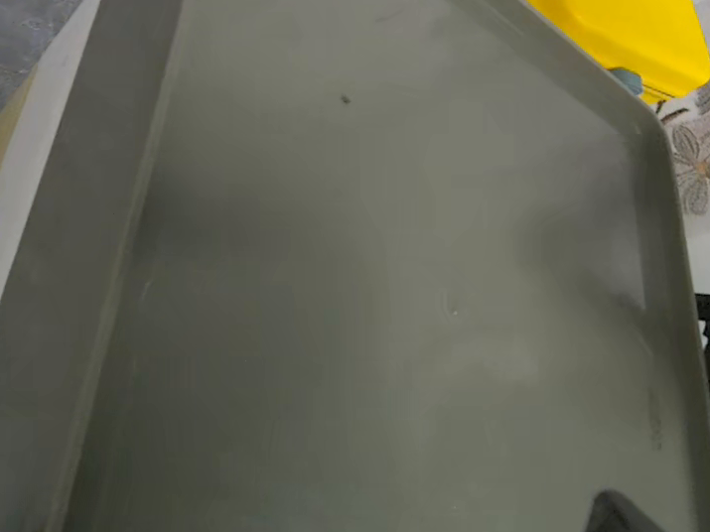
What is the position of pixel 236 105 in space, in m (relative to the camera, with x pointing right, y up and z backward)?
(-0.025, 0.032, -0.133)

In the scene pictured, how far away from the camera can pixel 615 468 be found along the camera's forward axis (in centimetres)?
20.7

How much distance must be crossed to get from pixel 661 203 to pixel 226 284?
18.6 centimetres

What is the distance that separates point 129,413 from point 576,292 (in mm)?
144

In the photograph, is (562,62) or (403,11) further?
(562,62)

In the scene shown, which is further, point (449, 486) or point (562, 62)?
point (562, 62)

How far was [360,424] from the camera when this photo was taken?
0.15m

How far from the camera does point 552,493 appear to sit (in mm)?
186

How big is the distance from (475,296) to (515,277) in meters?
0.02

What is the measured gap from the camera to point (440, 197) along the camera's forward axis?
0.575 ft

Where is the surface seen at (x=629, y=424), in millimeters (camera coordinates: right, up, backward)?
(78, -41, -216)

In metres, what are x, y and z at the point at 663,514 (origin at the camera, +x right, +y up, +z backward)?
(0.085, -0.063, -0.213)

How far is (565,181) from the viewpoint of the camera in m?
0.22

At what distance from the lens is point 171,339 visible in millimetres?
119

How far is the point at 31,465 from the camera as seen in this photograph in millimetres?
90

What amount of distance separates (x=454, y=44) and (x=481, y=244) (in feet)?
0.18

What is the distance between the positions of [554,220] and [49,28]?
26.5cm

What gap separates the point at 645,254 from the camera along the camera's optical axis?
24.5 centimetres

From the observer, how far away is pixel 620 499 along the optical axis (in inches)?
3.96

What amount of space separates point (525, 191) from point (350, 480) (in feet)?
0.33
